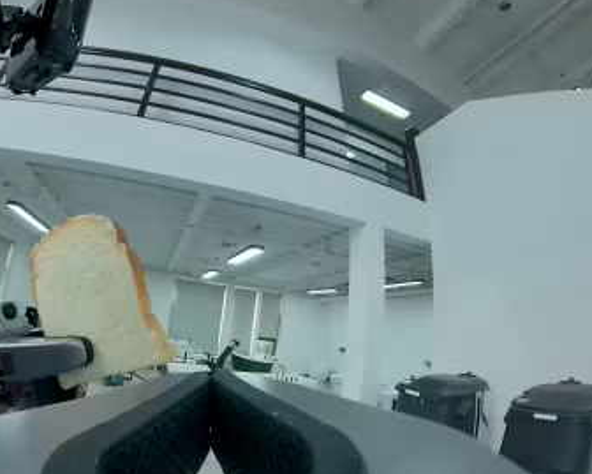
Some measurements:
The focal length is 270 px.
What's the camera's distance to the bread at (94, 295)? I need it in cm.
It's 16.3 cm away.
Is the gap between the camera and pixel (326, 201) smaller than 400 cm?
Yes
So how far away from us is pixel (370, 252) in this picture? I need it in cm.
Around 243.2 cm.
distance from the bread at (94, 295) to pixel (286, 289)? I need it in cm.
The distance is about 782.8 cm.
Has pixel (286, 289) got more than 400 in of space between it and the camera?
No
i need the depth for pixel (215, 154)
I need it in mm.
It's 1921 mm away.
